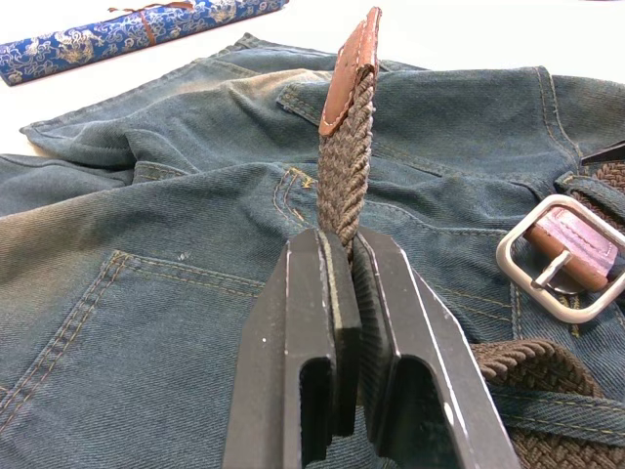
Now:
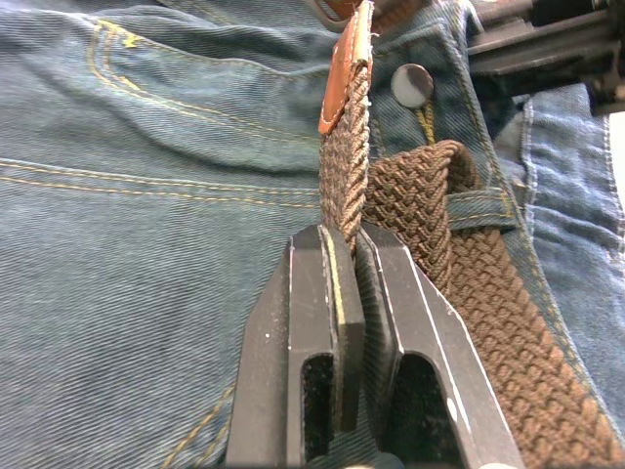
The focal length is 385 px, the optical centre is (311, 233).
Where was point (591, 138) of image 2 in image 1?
out of view
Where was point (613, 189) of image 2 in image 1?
out of view
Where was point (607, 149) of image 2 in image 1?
out of view
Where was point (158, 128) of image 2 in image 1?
hidden
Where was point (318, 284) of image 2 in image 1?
moved
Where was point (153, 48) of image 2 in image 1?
hidden
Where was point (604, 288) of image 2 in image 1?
out of view
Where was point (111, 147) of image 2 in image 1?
hidden
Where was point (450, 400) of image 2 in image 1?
on the gripper
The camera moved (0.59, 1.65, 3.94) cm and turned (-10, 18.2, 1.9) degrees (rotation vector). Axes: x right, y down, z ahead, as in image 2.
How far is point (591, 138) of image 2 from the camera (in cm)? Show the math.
Same point in image 1: out of view, so can't triangulate
Depth by eye ≈ 18.6 cm
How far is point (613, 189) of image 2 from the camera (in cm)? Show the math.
Same point in image 1: out of view, so can't triangulate
Depth by eye ≈ 16.4 cm
